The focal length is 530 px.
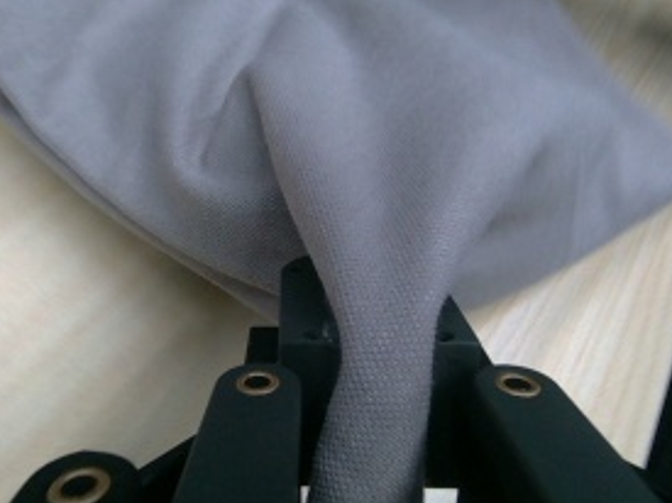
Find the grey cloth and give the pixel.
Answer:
[365,274]

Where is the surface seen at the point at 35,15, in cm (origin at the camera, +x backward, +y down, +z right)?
(-14.4, -6.6, -8.4)

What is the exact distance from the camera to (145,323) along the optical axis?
0.474 ft

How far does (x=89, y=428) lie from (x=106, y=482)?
8.5 centimetres

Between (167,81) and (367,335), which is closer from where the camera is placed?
(367,335)

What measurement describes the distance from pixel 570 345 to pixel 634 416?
27 millimetres

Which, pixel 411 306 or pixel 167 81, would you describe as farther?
pixel 167 81

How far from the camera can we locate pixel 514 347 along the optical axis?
0.168 metres

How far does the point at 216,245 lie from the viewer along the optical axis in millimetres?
111

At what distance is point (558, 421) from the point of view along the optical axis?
6.5cm

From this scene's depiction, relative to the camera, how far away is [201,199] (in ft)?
0.360

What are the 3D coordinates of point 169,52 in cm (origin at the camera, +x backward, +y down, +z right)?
(-14.6, -5.5, -4.6)

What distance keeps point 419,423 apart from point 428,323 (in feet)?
0.052

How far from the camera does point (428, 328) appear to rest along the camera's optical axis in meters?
0.083

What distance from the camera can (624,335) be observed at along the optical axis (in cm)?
18.0

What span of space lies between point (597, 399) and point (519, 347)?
2.8 centimetres

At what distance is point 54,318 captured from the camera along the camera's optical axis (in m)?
0.139

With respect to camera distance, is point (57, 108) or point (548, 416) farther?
point (57, 108)
